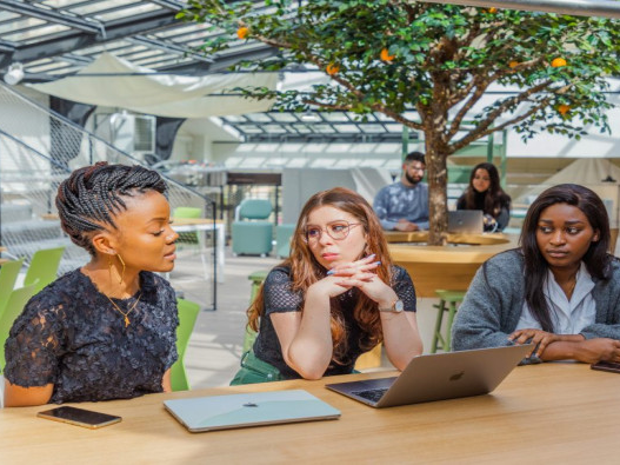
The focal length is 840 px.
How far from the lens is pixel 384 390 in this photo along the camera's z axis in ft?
6.06

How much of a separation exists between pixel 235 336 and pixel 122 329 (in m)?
4.58

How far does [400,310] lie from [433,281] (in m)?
2.56

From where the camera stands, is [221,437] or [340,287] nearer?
[221,437]

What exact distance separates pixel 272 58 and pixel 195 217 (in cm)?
621

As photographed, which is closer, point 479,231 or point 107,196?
point 107,196

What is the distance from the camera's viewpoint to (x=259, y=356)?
2328 millimetres

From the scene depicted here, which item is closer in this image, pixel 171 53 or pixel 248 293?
pixel 248 293

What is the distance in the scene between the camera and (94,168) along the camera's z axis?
1923 millimetres

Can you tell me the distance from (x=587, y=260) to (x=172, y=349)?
125 cm

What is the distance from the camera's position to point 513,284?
2.42 meters

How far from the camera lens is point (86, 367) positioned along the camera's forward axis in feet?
6.04

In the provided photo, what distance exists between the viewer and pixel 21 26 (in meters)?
11.7

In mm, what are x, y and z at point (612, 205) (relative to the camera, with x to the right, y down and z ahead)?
(5575, -499, 15473)

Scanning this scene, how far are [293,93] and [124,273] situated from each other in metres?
2.92

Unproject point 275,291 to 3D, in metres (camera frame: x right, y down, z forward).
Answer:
(-0.09, 0.15, 2.21)

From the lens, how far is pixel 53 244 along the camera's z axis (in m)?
8.32

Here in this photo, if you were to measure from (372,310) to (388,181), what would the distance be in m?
11.5

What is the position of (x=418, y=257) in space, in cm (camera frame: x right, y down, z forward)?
(55, 13, 427)

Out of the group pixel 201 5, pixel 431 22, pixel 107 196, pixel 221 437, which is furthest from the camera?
pixel 201 5

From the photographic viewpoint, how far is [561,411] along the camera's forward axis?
1.72m

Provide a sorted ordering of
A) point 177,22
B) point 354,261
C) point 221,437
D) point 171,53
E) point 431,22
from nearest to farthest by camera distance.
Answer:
point 221,437 → point 354,261 → point 431,22 → point 177,22 → point 171,53

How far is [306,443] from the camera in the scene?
148 centimetres
